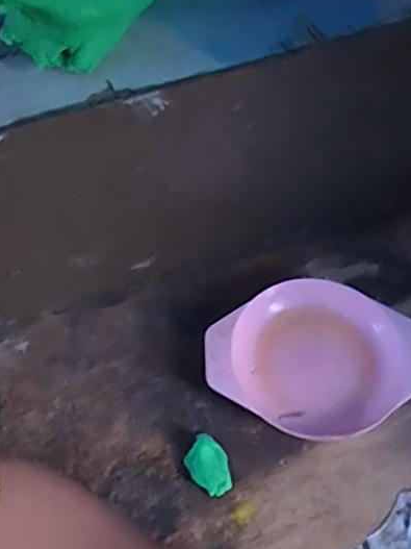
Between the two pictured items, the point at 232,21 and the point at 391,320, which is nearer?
the point at 232,21

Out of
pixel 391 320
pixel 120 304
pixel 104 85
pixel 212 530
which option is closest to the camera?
pixel 104 85

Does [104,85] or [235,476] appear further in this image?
[235,476]

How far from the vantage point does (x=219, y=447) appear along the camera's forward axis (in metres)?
0.505

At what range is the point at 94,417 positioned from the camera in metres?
0.539

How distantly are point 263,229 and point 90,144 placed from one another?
232mm

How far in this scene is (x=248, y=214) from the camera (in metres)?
0.572

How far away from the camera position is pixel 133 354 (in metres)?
0.566

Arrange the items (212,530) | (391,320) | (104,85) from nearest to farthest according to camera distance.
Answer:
(104,85), (212,530), (391,320)

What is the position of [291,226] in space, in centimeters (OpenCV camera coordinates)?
(8.6, -4.8, 61.0)

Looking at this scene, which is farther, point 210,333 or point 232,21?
point 210,333

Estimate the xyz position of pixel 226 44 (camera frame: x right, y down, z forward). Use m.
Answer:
(0.015, -0.166, 0.433)

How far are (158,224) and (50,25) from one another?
0.202m

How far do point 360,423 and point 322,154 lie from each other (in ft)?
0.759

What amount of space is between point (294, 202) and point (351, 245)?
0.080 m

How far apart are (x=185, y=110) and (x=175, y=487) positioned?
0.985ft

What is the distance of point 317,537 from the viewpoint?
0.491 metres

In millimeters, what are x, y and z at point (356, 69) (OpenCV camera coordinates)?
(116, -158, 465)

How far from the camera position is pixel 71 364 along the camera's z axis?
56.4 cm

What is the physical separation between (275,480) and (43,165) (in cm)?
31.2

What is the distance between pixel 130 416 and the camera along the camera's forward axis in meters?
0.538

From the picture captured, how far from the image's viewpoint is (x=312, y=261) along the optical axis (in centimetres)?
61.7

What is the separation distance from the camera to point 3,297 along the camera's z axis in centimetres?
54.5
